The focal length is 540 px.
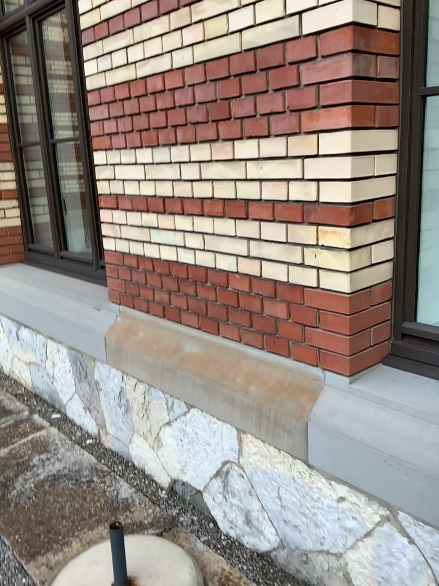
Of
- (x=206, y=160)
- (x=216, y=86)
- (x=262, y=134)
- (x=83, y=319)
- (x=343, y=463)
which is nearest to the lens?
(x=343, y=463)

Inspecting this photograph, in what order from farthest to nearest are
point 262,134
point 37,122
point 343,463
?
point 37,122 → point 262,134 → point 343,463

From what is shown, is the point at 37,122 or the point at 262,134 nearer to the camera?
the point at 262,134

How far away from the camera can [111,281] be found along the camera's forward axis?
289 cm

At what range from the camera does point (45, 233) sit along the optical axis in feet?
14.1

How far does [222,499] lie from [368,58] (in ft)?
5.83

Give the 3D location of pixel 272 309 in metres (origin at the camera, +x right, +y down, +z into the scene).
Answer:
(0.20, 0.06, 1.96)

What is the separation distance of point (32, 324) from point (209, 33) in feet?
7.79

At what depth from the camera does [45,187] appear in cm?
417

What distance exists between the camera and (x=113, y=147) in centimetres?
257

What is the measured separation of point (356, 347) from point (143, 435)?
132 cm

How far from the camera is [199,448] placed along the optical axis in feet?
7.77

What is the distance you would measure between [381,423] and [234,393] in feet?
2.05

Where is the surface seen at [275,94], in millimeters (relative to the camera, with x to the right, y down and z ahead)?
(183, -652, 1748)

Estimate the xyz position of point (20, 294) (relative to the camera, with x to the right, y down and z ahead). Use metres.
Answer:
(-1.37, 0.01, 3.67)

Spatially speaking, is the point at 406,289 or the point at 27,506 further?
the point at 27,506

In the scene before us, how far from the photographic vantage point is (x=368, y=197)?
1714mm

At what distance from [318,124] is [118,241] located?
1.38m

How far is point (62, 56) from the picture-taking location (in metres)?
4.11

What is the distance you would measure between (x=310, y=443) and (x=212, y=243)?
85 centimetres

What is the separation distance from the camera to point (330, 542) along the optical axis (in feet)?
6.07

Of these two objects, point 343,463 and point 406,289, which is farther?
point 406,289

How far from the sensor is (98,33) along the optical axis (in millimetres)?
2465
